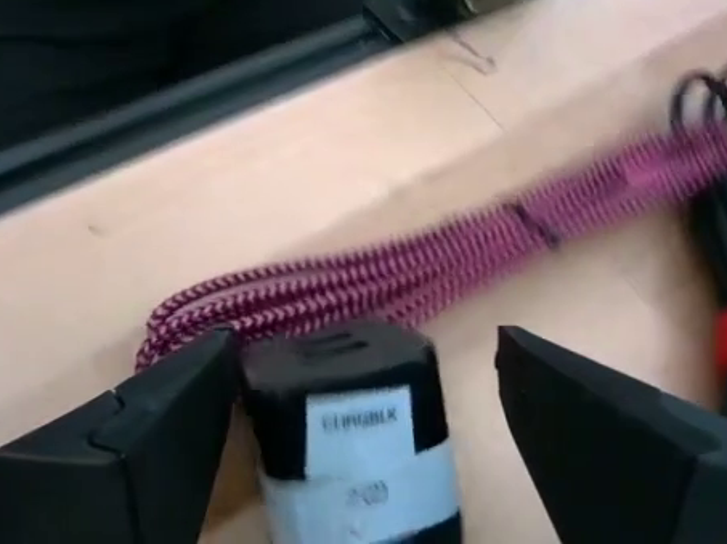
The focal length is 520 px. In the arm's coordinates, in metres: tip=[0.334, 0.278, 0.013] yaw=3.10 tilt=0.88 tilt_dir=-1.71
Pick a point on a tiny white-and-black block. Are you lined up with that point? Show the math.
Tiny white-and-black block: at (352, 424)
Spot straight below the gripper: (363, 346)
Offset right in the image ~ -0.006 m
Offset up in the image ~ -0.020 m
Image right, in the arm's axes = (cos(yaw), sin(yaw)) = (cos(3.10), sin(3.10)) = (-0.999, 0.042)
Image up, in the arm's axes = (-sin(yaw), cos(yaw)) = (-0.042, -0.999)
Move = offset right * image right + offset up * image up = -0.006 * (-0.999, 0.042) + (-0.020) * (-0.042, -0.999) = (0.007, 0.020) m
New position = tip + move = (0.334, 0.278) + (0.007, 0.020) = (0.341, 0.298) m
Distance to move = sqrt(0.007**2 + 0.020**2) = 0.021 m
Lined up (within 0.02 m)? 0.021 >= 0.02, so no
